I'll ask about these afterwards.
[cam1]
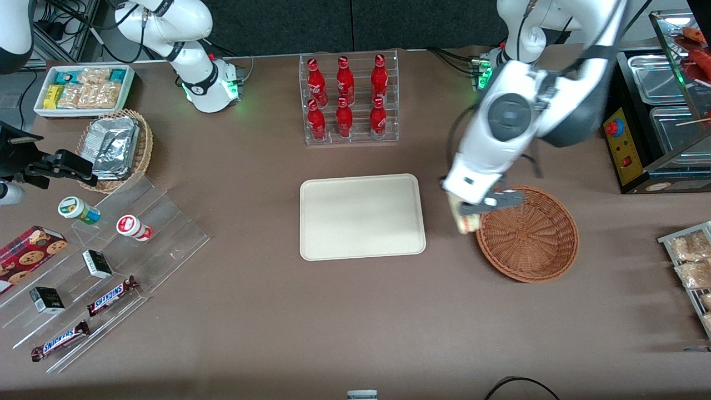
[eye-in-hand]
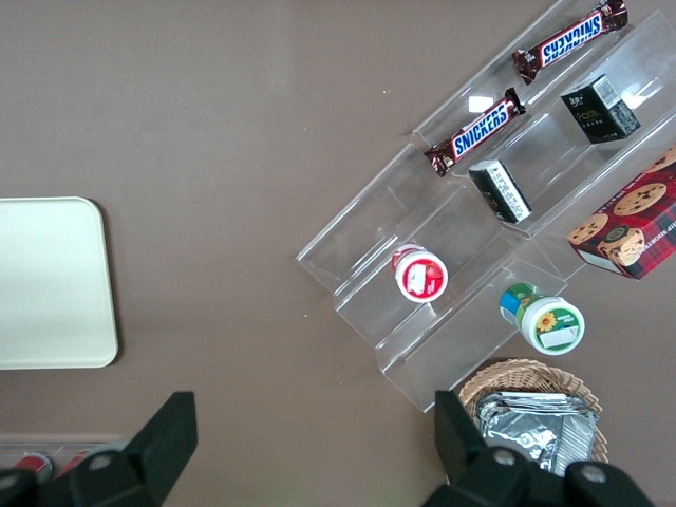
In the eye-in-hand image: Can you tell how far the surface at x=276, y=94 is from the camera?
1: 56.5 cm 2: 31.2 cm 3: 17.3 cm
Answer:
1
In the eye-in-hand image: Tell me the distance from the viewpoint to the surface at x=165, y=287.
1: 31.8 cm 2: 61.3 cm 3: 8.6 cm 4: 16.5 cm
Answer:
2
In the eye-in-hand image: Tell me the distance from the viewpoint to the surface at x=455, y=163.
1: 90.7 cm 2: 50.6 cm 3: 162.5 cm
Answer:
2
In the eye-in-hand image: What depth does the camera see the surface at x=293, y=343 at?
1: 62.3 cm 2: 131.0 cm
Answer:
1
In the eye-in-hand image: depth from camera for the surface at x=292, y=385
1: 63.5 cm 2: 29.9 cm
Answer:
1
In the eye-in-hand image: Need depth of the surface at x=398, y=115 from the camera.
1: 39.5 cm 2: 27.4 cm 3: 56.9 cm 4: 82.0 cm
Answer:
3
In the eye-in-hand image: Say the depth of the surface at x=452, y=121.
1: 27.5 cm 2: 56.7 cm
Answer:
2
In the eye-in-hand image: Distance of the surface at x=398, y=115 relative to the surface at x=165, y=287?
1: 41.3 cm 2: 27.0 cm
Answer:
1
